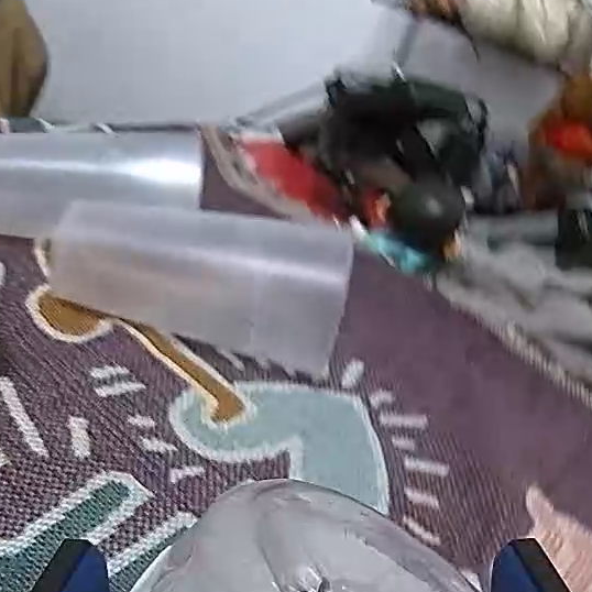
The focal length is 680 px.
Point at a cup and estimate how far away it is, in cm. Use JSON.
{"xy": [262, 287], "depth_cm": 33.2}
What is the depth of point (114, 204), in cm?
35.1
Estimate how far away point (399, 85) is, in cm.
56.0
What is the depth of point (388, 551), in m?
0.12
